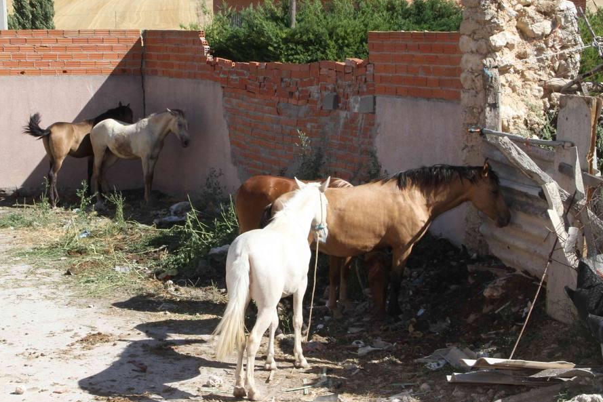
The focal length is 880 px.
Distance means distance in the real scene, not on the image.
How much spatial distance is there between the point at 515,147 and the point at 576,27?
163 cm

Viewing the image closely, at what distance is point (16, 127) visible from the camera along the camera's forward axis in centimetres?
1348

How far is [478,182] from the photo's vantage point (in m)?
7.23

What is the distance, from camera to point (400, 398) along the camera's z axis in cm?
594

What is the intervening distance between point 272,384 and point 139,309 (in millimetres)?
2274

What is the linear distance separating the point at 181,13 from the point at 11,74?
34.5 metres

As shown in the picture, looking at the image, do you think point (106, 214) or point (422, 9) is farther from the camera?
point (422, 9)

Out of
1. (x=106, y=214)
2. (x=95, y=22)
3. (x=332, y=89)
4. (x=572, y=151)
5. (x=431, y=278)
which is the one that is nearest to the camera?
(x=572, y=151)

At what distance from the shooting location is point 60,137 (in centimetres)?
1277

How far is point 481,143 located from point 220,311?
2768 millimetres

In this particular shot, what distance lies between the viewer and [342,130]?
30.8 ft

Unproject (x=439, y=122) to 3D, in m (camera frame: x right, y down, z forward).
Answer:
(1.25, -0.71, 8.04)

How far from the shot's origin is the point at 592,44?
7666mm

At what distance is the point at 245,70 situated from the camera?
11345 mm

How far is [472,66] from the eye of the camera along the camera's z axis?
7.47 meters

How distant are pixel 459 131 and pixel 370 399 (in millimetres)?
2792

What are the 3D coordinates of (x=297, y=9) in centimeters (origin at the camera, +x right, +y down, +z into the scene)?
(-9, -429, 1959)

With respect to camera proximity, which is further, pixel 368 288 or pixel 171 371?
pixel 368 288

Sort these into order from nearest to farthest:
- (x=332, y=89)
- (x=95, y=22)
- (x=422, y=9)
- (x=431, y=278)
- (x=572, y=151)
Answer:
(x=572, y=151) → (x=431, y=278) → (x=332, y=89) → (x=422, y=9) → (x=95, y=22)

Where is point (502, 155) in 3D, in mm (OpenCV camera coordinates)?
(1606, -366, 7158)

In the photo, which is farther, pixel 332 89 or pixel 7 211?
pixel 7 211

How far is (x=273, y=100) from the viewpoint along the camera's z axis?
10.7m

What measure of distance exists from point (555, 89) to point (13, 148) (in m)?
8.89
